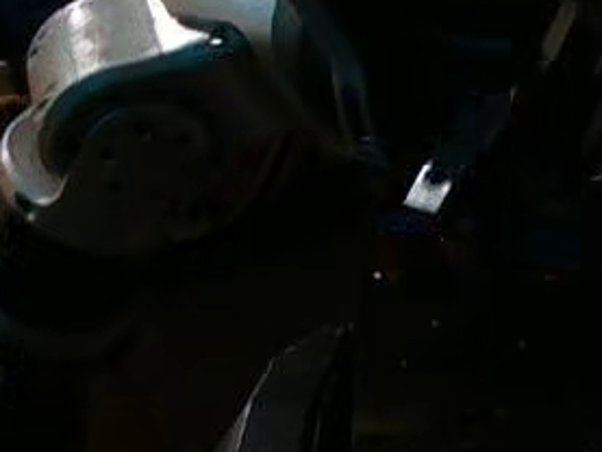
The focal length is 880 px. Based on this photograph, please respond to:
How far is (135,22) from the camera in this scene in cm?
24.5

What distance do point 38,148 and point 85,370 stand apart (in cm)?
8.2

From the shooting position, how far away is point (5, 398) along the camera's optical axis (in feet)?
0.96

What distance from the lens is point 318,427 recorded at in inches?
3.29

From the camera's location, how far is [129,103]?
238 mm

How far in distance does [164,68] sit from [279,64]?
0.099ft

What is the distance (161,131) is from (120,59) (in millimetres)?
21

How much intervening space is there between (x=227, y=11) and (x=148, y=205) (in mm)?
61

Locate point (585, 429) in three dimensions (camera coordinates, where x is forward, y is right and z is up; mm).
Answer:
(325, 107, -77)

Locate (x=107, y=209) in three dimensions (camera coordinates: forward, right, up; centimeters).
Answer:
(25.8, -5.3, 0.5)

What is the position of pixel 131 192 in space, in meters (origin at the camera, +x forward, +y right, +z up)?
(0.255, -0.046, 0.010)

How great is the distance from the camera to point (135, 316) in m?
0.29

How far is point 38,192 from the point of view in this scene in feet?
0.83

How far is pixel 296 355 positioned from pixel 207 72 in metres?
0.15

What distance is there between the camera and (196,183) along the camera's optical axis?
0.837 feet

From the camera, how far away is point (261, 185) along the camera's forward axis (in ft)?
0.87

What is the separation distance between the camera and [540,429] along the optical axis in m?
0.34
